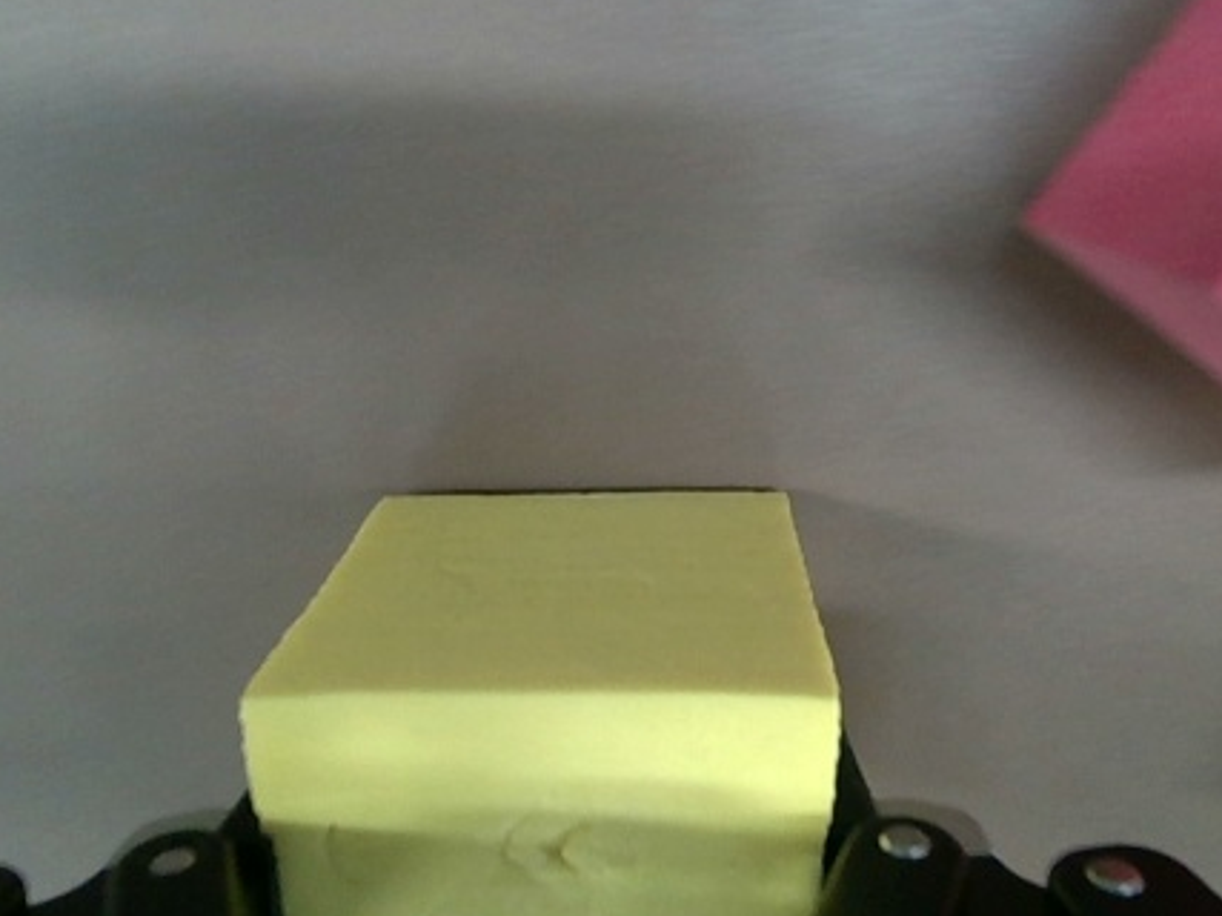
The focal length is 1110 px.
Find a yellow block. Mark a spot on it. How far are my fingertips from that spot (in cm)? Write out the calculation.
Where the fingertips would meet: at (572, 736), depth ≈ 16.4 cm
Yellow block: at (545, 722), depth ≈ 11.1 cm
Forward = object depth - fingertip depth = 11.1 - 16.4 = -5.3 cm
Right of the fingertips ≈ 0.1 cm
Down from the fingertips ≈ -2.1 cm
Distance = sqrt(forward^2 + right^2 + down^2) = sqrt((-5.3)^2 + 0.1^2 + (-2.1)^2) = 5.7 cm
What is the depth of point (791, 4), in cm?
15.4
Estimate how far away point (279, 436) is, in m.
0.171
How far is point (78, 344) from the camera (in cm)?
16.9
